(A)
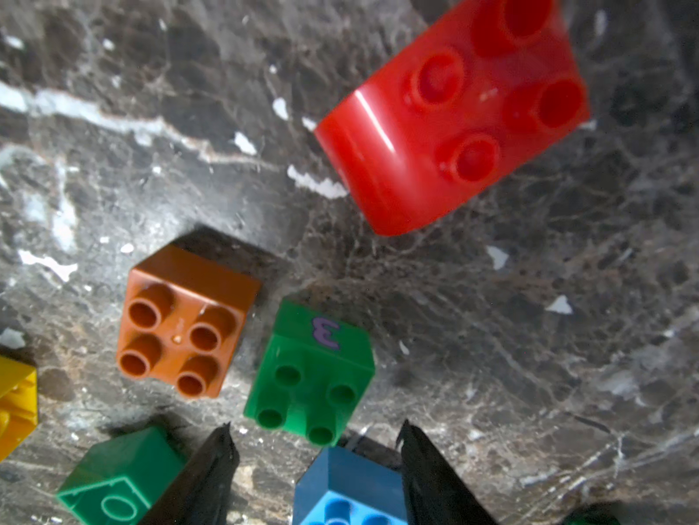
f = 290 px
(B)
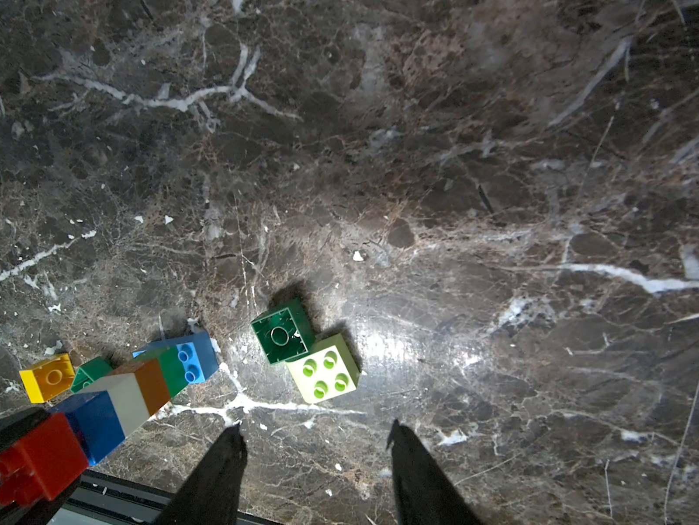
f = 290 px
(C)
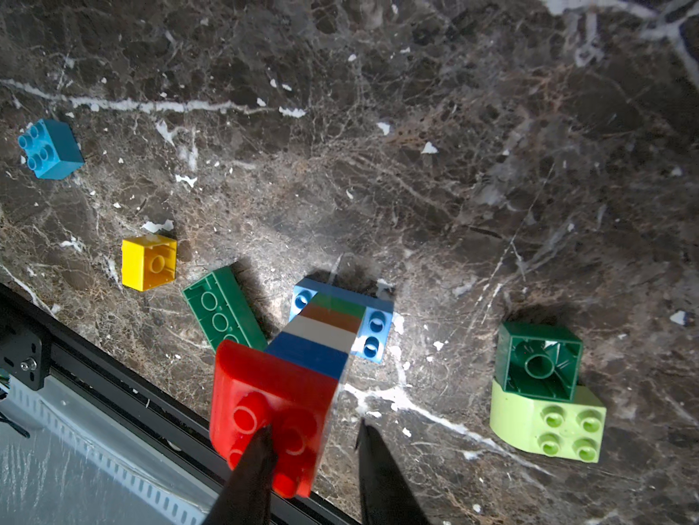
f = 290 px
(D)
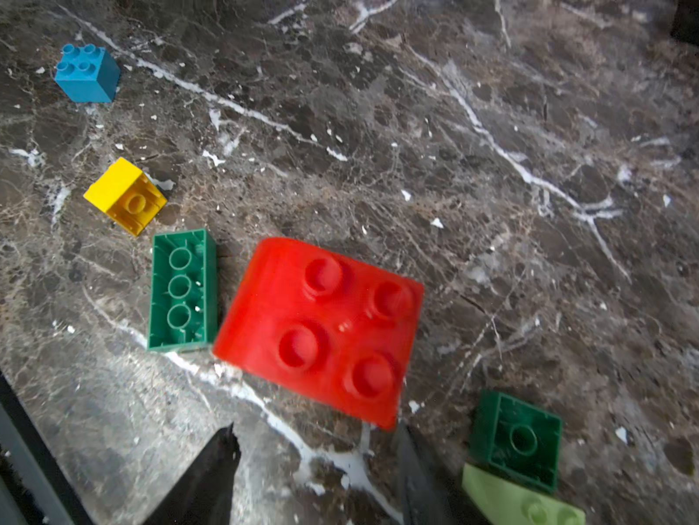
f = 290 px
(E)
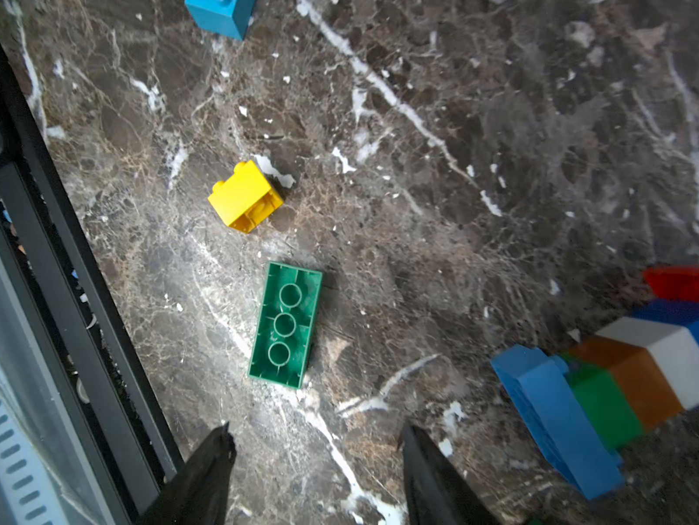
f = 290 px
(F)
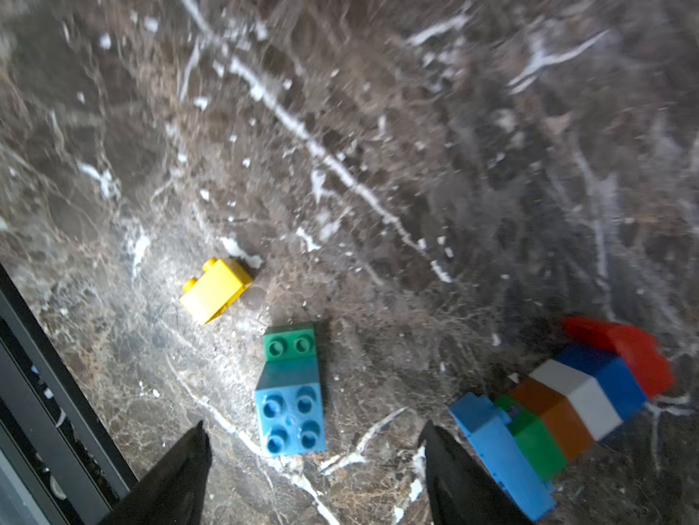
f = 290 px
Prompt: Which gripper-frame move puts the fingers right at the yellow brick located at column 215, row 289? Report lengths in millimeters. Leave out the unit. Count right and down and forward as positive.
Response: (-56, -5, 80)

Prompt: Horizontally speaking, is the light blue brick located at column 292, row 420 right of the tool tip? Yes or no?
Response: no

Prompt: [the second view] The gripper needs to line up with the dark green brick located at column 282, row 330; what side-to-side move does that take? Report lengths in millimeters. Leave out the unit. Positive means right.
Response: -23

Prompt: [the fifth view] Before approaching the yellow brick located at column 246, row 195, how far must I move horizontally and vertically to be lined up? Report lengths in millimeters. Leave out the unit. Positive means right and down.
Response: (-38, -50)

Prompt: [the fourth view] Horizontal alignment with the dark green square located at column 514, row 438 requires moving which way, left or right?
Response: right

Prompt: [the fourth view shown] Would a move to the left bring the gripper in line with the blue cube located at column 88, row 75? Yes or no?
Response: yes

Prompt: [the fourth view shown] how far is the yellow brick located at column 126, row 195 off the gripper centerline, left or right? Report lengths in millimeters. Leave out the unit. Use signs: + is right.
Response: -115

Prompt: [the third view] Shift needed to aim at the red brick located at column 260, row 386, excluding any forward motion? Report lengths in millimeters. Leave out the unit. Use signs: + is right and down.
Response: (-17, -14)

